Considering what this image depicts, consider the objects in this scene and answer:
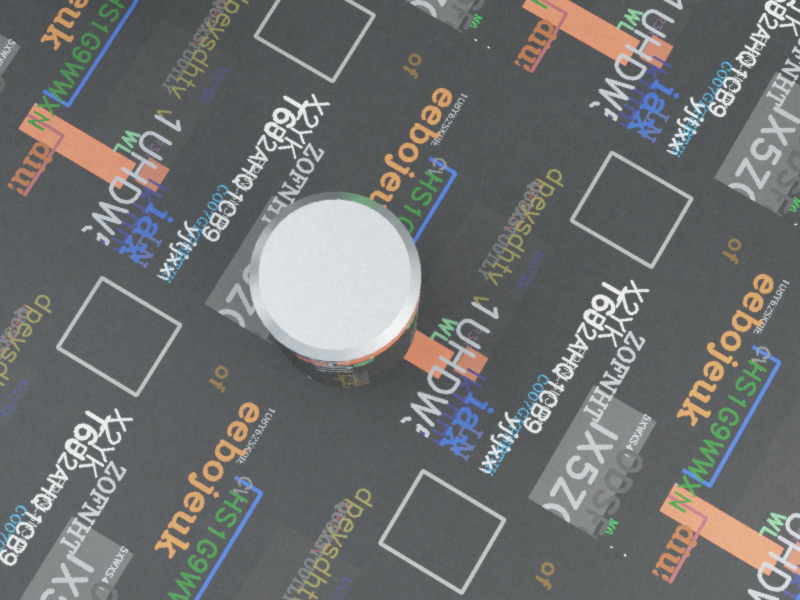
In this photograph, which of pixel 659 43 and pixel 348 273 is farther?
pixel 659 43

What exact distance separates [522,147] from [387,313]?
0.547 ft

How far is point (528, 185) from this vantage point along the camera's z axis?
0.708 metres

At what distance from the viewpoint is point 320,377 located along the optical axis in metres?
0.656

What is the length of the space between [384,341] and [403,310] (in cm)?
1.4

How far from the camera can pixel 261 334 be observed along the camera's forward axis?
2.288 feet

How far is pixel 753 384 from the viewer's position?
694 mm

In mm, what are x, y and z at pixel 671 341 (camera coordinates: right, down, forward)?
(125, 19, 697)

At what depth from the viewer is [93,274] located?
701mm

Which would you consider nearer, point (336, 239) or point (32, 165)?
point (336, 239)

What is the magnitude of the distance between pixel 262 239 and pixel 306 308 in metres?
0.032

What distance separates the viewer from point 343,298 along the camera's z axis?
1.891ft

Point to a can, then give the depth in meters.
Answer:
[338,287], 0.577 meters

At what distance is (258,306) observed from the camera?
22.78 inches

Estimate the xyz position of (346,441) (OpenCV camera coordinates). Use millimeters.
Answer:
(-24, 64, 690)

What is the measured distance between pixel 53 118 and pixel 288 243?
0.190 m

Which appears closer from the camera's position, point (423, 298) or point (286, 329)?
point (286, 329)

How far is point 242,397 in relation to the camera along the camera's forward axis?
0.693 metres
